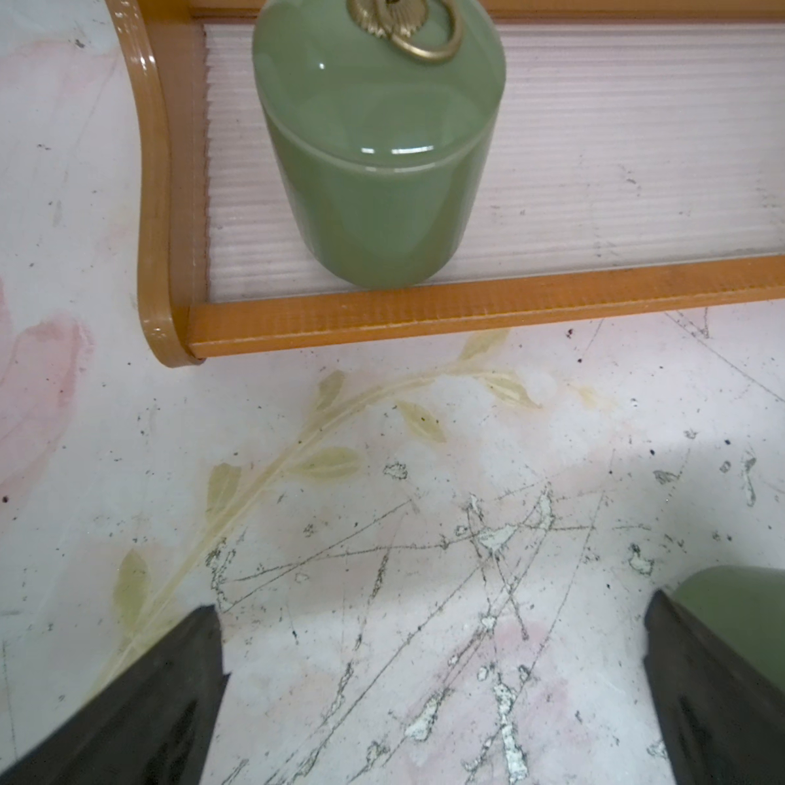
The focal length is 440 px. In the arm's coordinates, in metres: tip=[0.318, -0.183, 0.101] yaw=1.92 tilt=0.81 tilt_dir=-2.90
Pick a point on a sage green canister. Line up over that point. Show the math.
Sage green canister: at (378, 77)
Where the gripper would land: (413, 592)
Offset right in the image: about -0.018 m
Offset up in the image: about 0.126 m
Image right, in the arm's axes = (cos(yaw), sin(yaw)) = (cos(1.92), sin(1.92)) = (-0.342, 0.940)
Image up, in the arm's axes = (-sin(yaw), cos(yaw)) = (-0.940, -0.342)
Move = offset right * image right + offset up * image up = -0.018 * (-0.342, 0.940) + 0.126 * (-0.940, -0.342) = (-0.112, -0.060) m
Goal = tip + move = (0.318, -0.183) + (-0.112, -0.060) = (0.206, -0.243) m
Distance to move = sqrt((-0.112)^2 + (-0.060)^2) = 0.127 m
Already lined up (within 0.02 m)? 0.127 >= 0.02, so no
